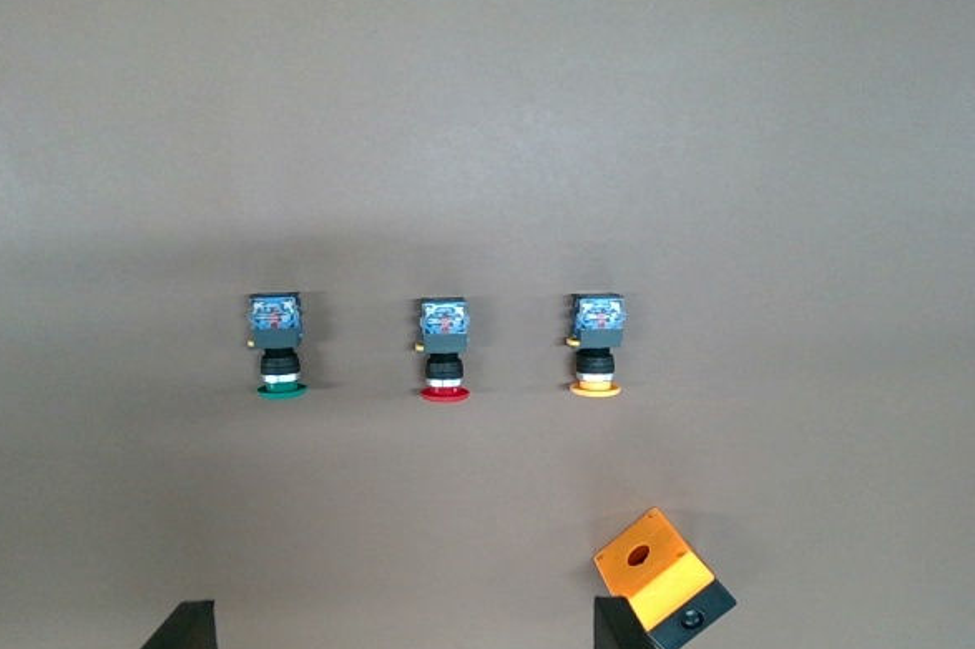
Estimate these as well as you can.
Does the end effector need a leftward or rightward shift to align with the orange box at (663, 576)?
Right
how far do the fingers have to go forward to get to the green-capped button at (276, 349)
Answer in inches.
Approximately 12.8 in
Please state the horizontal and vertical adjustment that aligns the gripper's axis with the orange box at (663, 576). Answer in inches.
Right 7.0 in, then down 5.1 in
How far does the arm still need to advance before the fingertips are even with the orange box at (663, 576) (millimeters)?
Approximately 308 mm
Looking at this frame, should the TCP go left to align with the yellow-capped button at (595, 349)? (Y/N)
N
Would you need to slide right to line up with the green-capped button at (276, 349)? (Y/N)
N
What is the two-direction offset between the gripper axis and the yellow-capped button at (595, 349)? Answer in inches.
Right 5.0 in, then up 1.6 in
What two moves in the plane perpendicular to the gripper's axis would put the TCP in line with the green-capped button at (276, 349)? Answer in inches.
Left 4.5 in, then up 1.7 in
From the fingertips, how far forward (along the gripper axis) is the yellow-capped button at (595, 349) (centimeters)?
Approximately 33.4 cm
